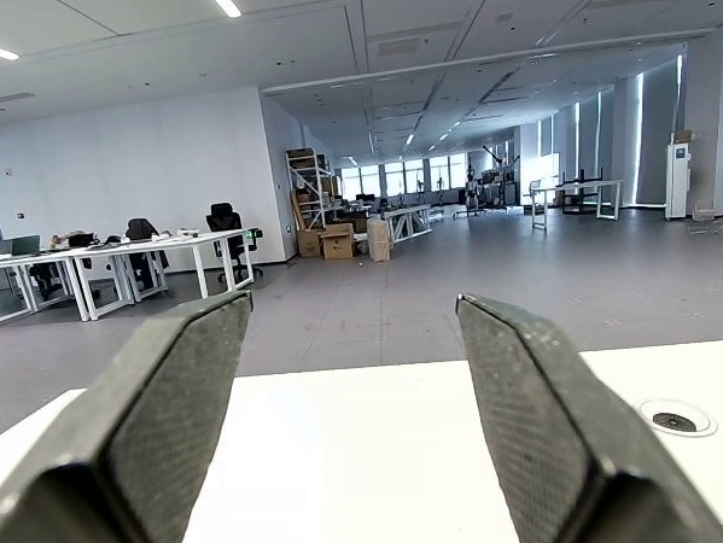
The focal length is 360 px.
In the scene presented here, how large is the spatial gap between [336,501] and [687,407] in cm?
33.1

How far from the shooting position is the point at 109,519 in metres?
0.05

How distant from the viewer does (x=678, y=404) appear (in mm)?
338

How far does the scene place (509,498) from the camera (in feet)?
0.24

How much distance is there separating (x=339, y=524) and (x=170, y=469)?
0.851ft

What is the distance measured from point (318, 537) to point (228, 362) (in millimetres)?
248

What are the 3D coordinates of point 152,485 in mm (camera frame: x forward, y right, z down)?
(59, -34, 35)

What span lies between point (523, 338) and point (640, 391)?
1.314ft

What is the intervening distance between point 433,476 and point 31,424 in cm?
49.3

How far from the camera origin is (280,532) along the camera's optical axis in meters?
0.27

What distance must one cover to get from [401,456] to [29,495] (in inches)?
12.56

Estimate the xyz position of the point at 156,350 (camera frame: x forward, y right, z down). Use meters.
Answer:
(0.062, -0.035, 0.014)

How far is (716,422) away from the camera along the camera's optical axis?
0.31 meters

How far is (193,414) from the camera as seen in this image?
6.9 centimetres

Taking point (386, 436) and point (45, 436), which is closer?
point (45, 436)

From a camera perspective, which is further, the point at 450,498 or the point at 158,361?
the point at 450,498

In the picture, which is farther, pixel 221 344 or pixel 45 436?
pixel 221 344

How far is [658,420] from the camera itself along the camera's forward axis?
1.053 feet

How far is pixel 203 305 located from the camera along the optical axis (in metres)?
0.08

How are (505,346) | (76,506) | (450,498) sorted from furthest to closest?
(450,498) → (505,346) → (76,506)

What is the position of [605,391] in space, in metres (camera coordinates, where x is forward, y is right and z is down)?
(0.060, 0.041, 0.020)

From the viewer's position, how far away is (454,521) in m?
0.26

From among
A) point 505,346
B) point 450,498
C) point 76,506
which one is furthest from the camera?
point 450,498
